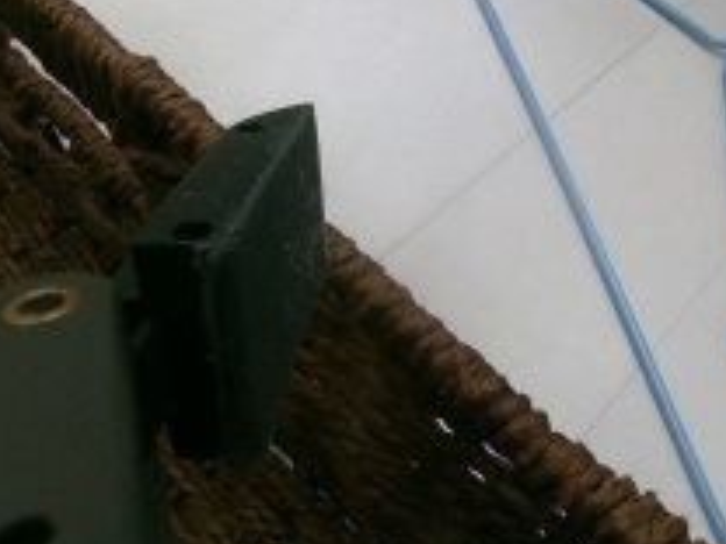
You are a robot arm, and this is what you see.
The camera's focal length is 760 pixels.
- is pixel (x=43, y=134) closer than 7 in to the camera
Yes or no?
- no
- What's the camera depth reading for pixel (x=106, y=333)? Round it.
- 3 in
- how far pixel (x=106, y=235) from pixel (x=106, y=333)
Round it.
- 7 in
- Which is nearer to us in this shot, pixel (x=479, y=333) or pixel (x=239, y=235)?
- pixel (x=239, y=235)
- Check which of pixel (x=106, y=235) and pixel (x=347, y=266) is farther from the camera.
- pixel (x=106, y=235)
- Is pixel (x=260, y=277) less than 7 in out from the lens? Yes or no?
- yes
